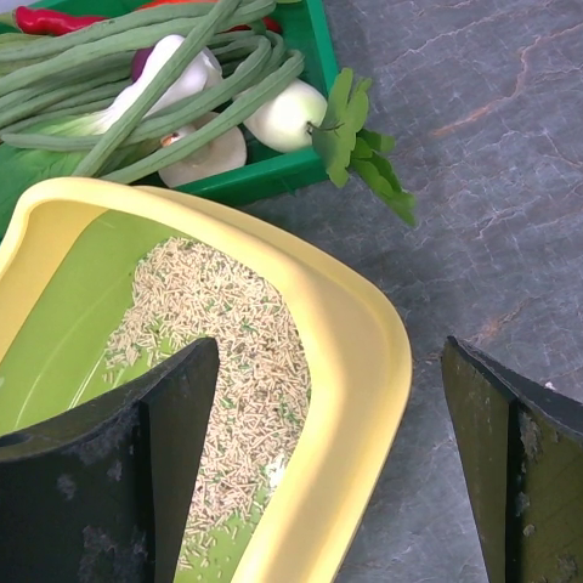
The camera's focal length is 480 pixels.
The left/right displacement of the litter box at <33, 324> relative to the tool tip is 21.7 centimetres to the left.
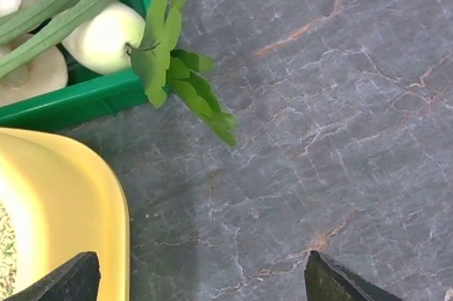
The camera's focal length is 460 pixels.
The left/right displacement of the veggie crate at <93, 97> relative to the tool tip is 7.8 centimetres to the left.
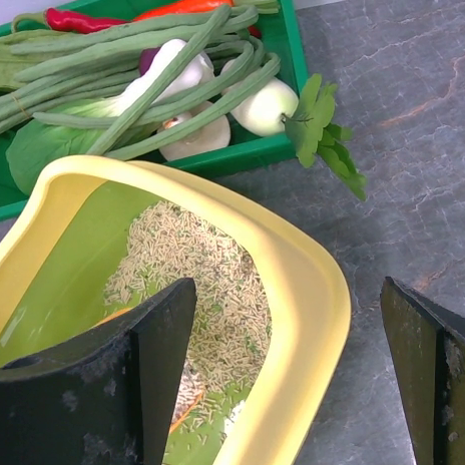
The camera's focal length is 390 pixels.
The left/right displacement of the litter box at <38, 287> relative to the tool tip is 21.8 centimetres to the left.
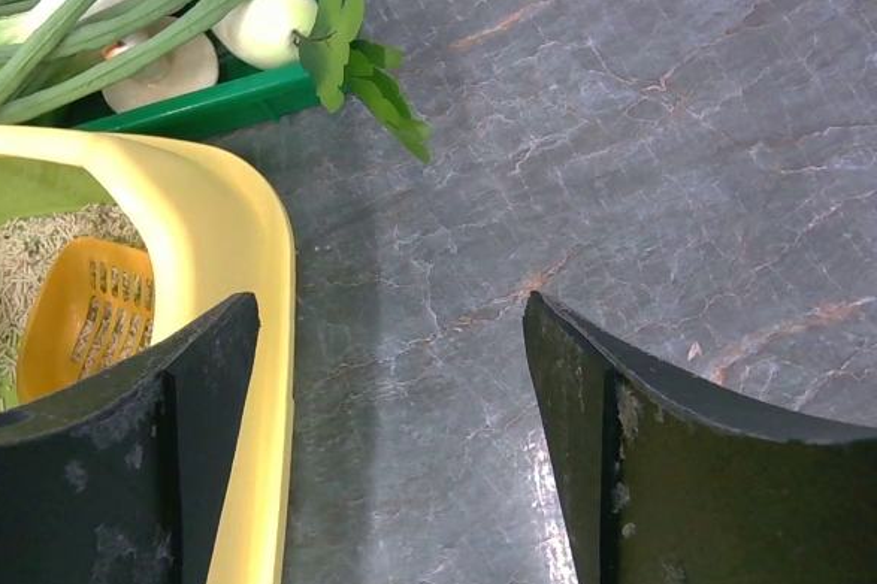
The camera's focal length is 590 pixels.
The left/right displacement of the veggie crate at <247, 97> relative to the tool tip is 8.2 centimetres to the left.
